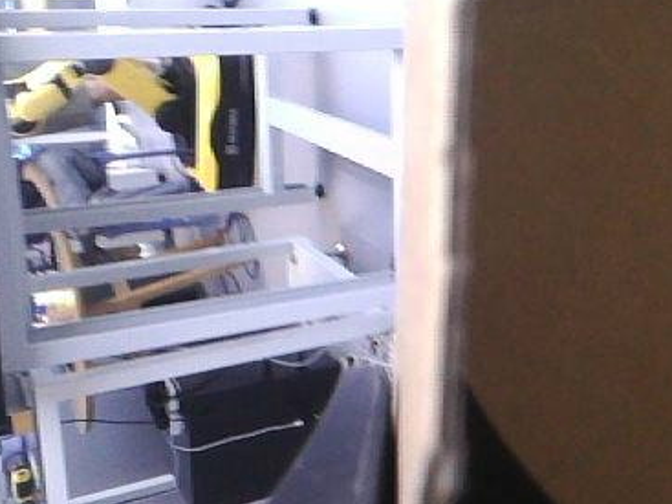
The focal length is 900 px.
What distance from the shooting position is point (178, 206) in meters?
3.120

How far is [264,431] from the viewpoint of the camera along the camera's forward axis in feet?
7.076

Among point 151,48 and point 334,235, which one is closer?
point 151,48

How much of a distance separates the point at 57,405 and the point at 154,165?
2471mm

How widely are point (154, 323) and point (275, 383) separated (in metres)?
0.394

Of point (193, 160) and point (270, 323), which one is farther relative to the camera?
point (193, 160)

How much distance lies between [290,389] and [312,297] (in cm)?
32.5

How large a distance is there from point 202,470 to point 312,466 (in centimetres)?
208.6

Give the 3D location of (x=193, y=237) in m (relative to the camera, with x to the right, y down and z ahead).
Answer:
(-0.582, -0.062, 3.750)

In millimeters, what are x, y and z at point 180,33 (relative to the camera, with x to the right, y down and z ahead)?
(-283, -398, 1650)

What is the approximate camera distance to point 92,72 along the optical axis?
3477mm

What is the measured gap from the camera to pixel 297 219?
3206 millimetres

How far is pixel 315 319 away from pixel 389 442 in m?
1.897

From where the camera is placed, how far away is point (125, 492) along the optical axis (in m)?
3.224

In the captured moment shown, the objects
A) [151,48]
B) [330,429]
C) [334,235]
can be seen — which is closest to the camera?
[330,429]

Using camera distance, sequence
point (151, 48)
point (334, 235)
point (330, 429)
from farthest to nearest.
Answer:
point (334, 235) → point (151, 48) → point (330, 429)

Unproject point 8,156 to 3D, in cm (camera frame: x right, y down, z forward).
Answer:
(-61.4, -18.1, 174.6)

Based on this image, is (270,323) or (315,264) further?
(315,264)

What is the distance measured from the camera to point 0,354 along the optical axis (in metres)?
1.793

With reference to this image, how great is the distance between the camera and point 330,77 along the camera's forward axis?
272.0cm

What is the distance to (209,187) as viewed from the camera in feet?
11.560

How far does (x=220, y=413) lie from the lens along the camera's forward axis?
2.123 metres

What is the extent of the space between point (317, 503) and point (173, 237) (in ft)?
12.279
